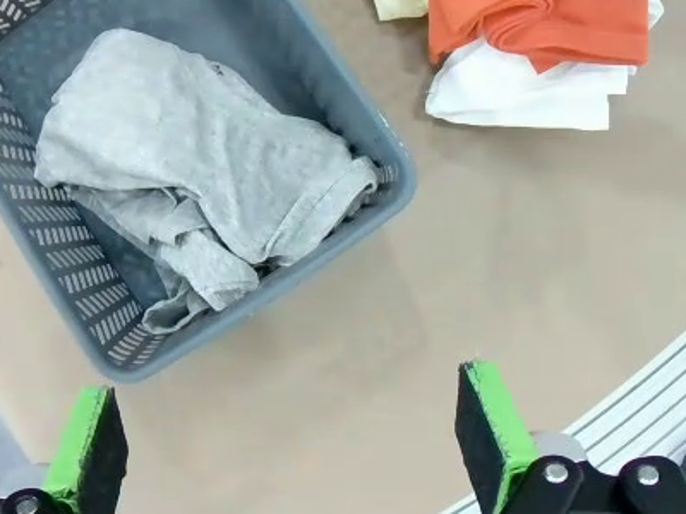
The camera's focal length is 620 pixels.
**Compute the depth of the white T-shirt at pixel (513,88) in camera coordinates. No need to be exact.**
Roughly 43 cm.

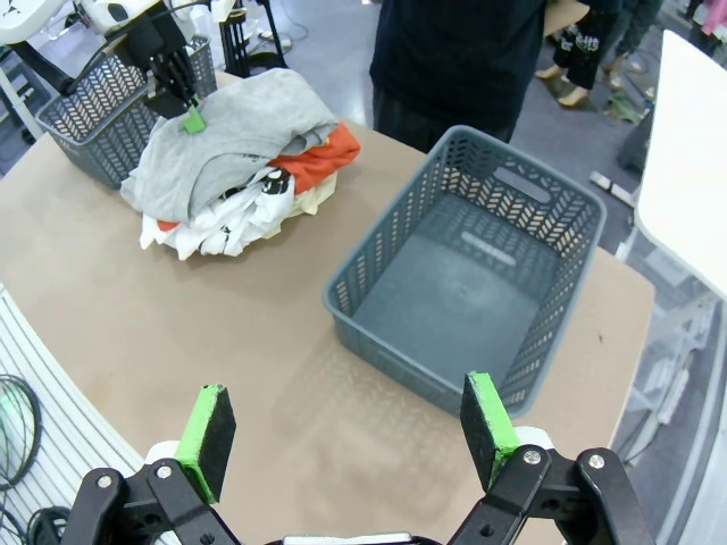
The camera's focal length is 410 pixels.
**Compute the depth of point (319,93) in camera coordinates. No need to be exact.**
Roughly 198 cm.

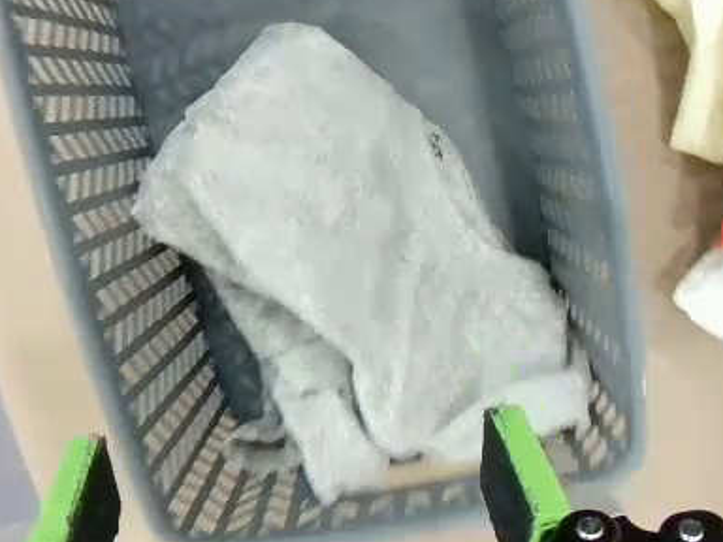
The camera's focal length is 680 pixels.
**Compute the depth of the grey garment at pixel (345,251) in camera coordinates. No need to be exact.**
Roughly 29 cm.

